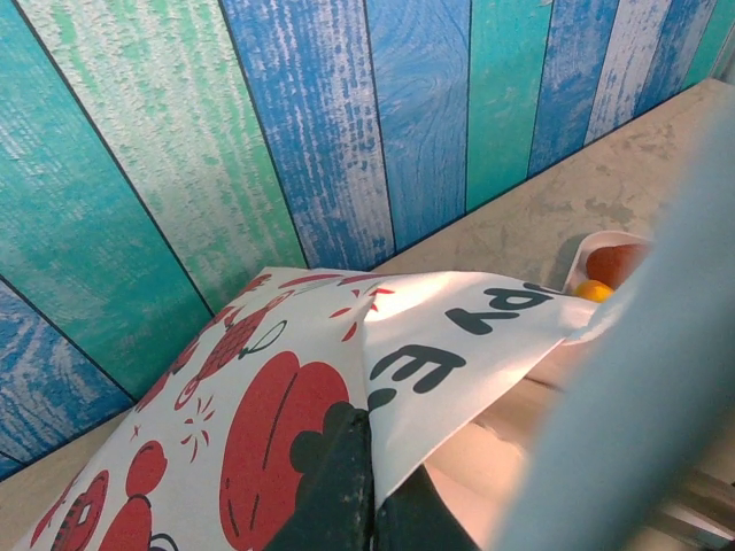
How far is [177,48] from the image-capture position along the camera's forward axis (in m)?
0.26

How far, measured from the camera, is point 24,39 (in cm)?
22.0

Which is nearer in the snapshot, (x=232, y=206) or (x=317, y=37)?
(x=317, y=37)

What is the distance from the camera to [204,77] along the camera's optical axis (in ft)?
0.90

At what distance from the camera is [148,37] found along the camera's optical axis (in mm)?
246

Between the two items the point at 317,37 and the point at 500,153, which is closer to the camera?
the point at 317,37

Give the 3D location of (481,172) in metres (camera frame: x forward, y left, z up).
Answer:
(0.478, -0.120, 0.110)

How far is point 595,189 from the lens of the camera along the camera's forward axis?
1.574 feet

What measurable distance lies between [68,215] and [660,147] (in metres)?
0.59

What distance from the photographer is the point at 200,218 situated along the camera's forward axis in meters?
0.33

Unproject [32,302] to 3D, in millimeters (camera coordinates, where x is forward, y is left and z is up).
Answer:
(298, 226, -18)

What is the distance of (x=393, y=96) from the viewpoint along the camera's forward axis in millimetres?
360

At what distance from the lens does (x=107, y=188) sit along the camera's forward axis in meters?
0.28

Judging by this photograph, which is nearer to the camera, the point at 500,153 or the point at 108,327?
the point at 108,327

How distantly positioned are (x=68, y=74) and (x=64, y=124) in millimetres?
28

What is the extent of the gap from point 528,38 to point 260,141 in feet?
0.87

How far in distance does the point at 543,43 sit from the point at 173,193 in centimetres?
35.4
